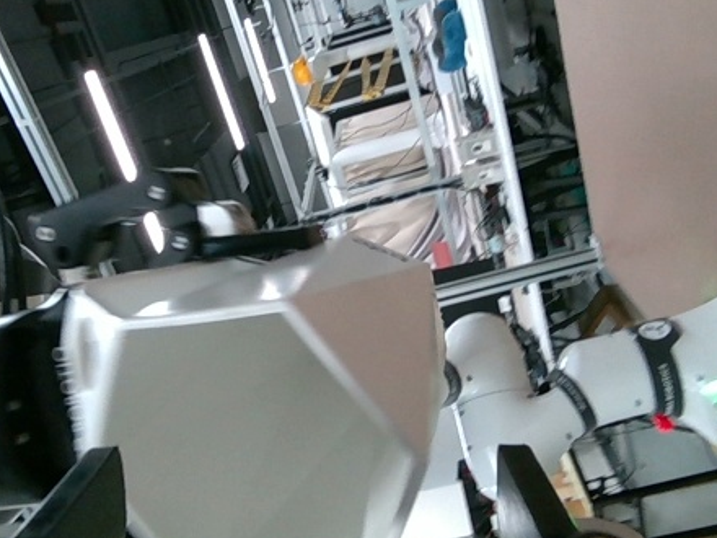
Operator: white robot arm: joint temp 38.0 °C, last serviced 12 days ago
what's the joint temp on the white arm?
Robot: The white arm's joint temp is 38.0 °C.
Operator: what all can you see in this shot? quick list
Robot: A big shiny faceted object up front, a white robot arm, metal framing, strip lights, black gripper parts and some cables.
Operator: For the log: distance between the point at [114, 465] and the point at [250, 434]?
Robot: 45 millimetres
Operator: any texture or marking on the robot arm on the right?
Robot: It's smooth white with dark bands around it, and one band has pale lettering.
Operator: How far does the point at [395, 362] sit from the point at [510, 400]?
Robot: 732 millimetres
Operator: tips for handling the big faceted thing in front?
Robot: grip gently, avoid scratching the shiny faces
